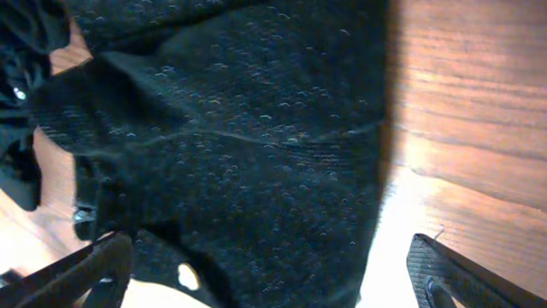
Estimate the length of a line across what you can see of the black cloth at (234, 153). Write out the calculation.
Actual size ~ 21.6 cm
Edges: (73, 153), (378, 153)
Apparent size = 378 - 73 = 305 px
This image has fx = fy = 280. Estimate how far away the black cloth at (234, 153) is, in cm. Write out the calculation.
Depth = focal length * actual size / apparent size = 280 * 21.6 / 305 = 19.8 cm
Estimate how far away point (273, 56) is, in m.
0.172
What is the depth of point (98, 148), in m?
0.202
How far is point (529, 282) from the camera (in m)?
0.186
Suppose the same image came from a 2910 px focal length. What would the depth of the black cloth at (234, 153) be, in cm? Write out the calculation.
Depth = focal length * actual size / apparent size = 2910 * 21.6 / 305 = 206.1 cm
